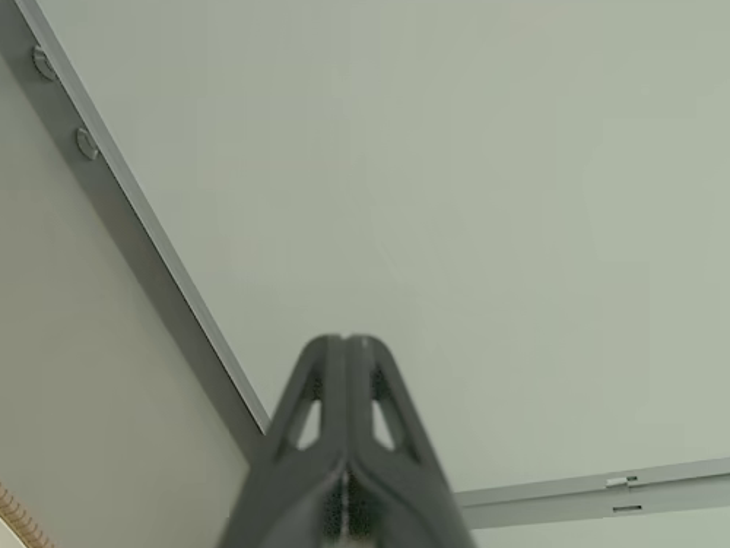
Of the spot at <555, 420> and the spot at <370, 165>, the one with the larger depth is the spot at <555, 420>.
Looking through the camera, the spot at <10, 455> is about 0.60 m away.
The spot at <682, 466> has a depth from the camera of 0.85 m.
Relative to the camera, the spot at <3, 46> sits at a depth of 0.72 m.
The distance separating the spot at <3, 46> and the spot at <10, 455> is roughly 0.42 m.
The spot at <62, 423> sits 0.67 m from the camera.
The spot at <118, 463> is at a depth of 0.73 m.
